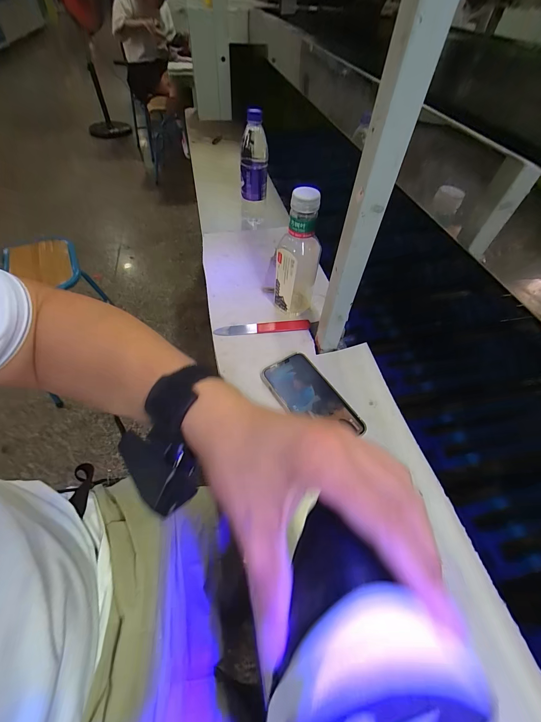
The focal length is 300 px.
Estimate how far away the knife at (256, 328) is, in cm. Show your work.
Opposite edges: (213, 333), (310, 324)
True size across the view ≈ 17.3 cm
Apparent size = √((310 - 213)² + (333 - 324)²) = 97 px
Distance from the camera = focal length · true size / apparent size = 300 · 17.3 / 97 = 53.5 cm
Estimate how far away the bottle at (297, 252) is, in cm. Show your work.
Opposite edges: (310, 186), (287, 314)
True size across the view ≈ 21.4 cm
Apparent size = √((310 - 287)² + (314 - 186)²) = 130 px
Distance from the camera = focal length · true size / apparent size = 300 · 21.4 / 130 = 49.4 cm
